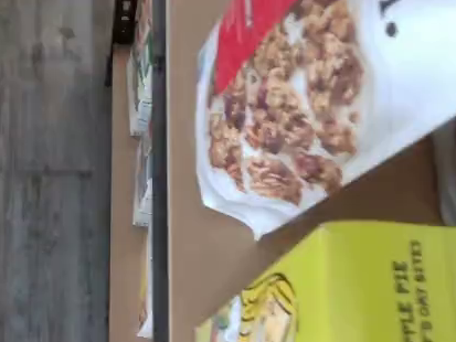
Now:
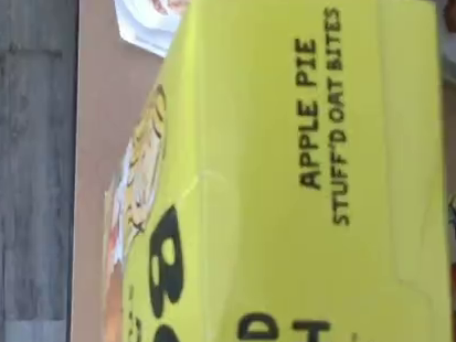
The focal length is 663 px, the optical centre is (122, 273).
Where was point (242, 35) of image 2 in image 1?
[356, 259]
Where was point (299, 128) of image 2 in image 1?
[401, 320]
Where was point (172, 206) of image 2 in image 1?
out of view
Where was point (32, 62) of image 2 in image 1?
[65, 182]
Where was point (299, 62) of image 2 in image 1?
[397, 277]
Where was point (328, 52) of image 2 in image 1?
[415, 270]
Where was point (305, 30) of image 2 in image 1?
[398, 255]
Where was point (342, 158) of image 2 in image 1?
[430, 340]
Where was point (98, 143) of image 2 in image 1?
[188, 288]
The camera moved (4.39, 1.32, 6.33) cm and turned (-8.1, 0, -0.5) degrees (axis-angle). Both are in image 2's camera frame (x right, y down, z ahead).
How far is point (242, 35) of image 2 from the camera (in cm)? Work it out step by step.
In image 1: (356, 259)
Lens distortion: small
Corrected for the turn = (356, 259) rotated by (8.1, 0, 0.5) degrees = (360, 166)
Shift in y = 166 − 35 = 131 px
Pixels from centre = 166 − 273 = -107 px
Depth = (focal length × move down − pixels from centre × move ahead) ÷ shift = (663 × 1.32 − (-107) × 6.33) ÷ 131 = (875.16 − (-677.31)) ÷ 131 = 1552.47 ÷ 131 = 11.9 cm
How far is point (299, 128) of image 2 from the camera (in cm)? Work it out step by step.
In image 1: (401, 320)
Lens distortion: small
Corrected for the turn = (401, 320) rotated by (8.1, 0, 0.5) degrees = (401, 229)
Shift in x = 401 − 299 = 102 px
Pixels from centre = 401 − 122 = 279 px
Depth = (focal length × move right − pixels from centre × move ahead) ÷ shift = (663 × 4.39 − 279 × 6.33) ÷ 102 = (2910.57 − 1766.07) ÷ 102 = 1144.5 ÷ 102 = 11.2 cm
